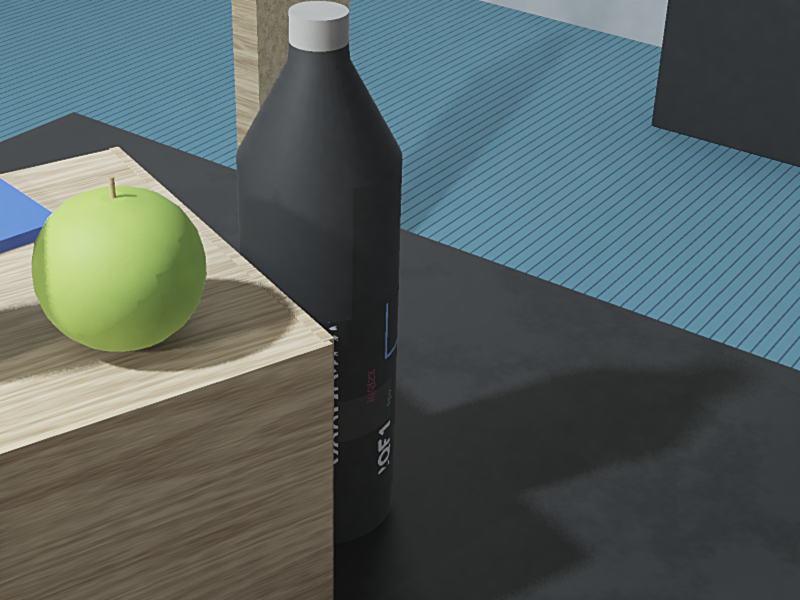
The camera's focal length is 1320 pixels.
1. How much distance separates the camera from the bottle @ (332, 241)? Round it. Tell me briefly.
The bottle @ (332, 241) sits about 0.7 metres away.
2. How far do you reckon the bottle @ (332, 241) is from the surface at (405, 254)? Round it. Tell me briefly.
Estimated: 0.4 metres.
3. Find out if the surface at (75, 291) is farther than 0.3 metres from the camera
yes
4. Nearer to camera: the surface at (405, 254), or the surface at (209, 123)? Tell me briefly.
The surface at (405, 254) is closer to the camera.
5. Order the surface at (368, 395) and the surface at (580, 246) by distance to the camera: which is closest? Tell me briefly.
The surface at (368, 395) is closer to the camera.
6. Please report the distance between the lens and the surface at (616, 161). Round it. Tell me briefly.
I'd estimate 3.2 metres.
7. how far away is the surface at (793, 218) from the camera in this shot
Round it. Tell me briefly.
Depth: 3.0 metres.
